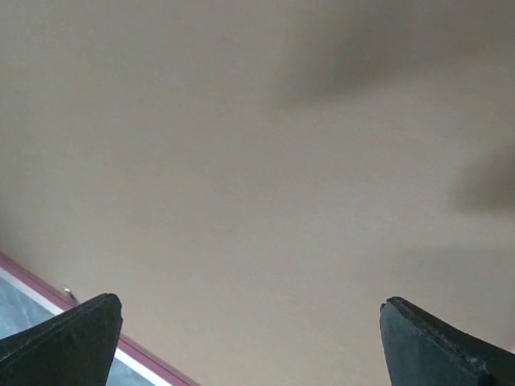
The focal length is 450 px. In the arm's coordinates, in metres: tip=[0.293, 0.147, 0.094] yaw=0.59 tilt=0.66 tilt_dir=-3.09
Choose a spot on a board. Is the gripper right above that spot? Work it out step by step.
Board: pixel (287, 187)
Spot straight below the gripper: (355, 208)
Error right in the picture ~ -0.035 m
Error up in the picture ~ 0.003 m
Picture right, in the arm's axes = (cos(yaw), sin(yaw)) = (cos(0.59), sin(0.59)) = (0.831, 0.556)
Picture up, in the arm's axes = (-sin(yaw), cos(yaw)) = (-0.556, 0.831)
Move = error right * picture right + error up * picture up = -0.035 * (0.831, 0.556) + 0.003 * (-0.556, 0.831) = (-0.031, -0.017) m
Target = tip + move = (0.293, 0.147) + (-0.031, -0.017) = (0.262, 0.130) m
Length of the move = sqrt((-0.031)**2 + (-0.017)**2) = 0.035 m
Lined up (within 0.02 m)? 0.035 >= 0.02, so no
